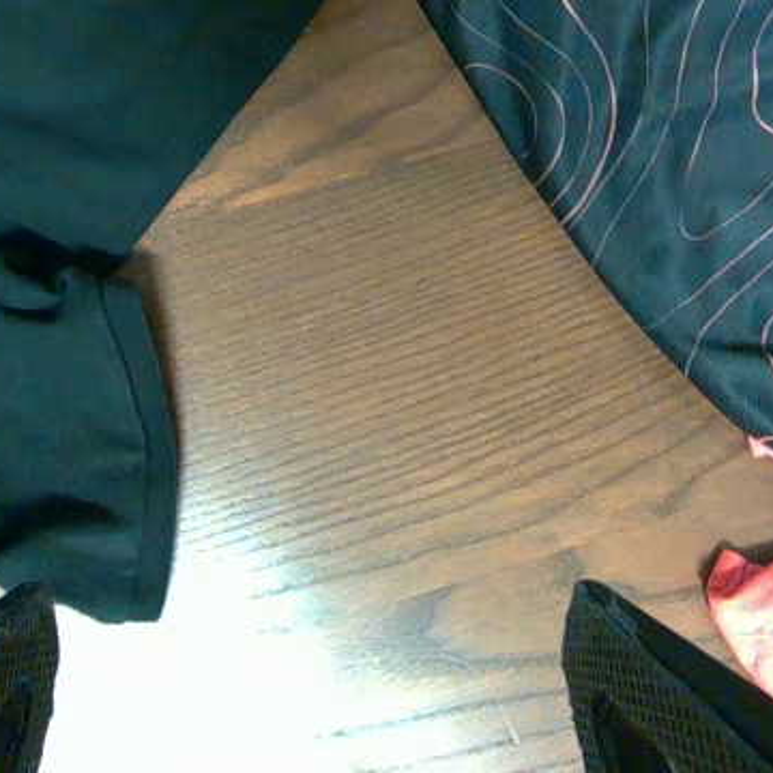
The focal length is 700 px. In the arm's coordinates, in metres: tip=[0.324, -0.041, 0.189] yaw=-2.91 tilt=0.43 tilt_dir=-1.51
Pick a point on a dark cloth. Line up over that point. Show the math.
Dark cloth: at (754, 140)
Going straight down, the gripper lands at: (271, 462)
Gap right in the image ≈ 0.191 m
Gap up in the image ≈ 0.132 m
Image right, in the arm's axes = (cos(yaw), sin(yaw)) = (cos(-2.91), sin(-2.91)) = (-0.973, -0.230)
Image up, in the arm's axes = (-sin(yaw), cos(yaw)) = (0.230, -0.973)
Move = gap right × image right + gap up × image up = 0.191 × (-0.973, -0.230) + 0.132 × (0.230, -0.973) = (-0.155, -0.172) m
New position = tip + move = (0.324, -0.041) + (-0.155, -0.172) = (0.169, -0.213) m
Length of the move = √((-0.155)² + (-0.172)²) = 0.232 m
Lined up to begin with (within 0.02 m)? 0.232 ≥ 0.02, so no
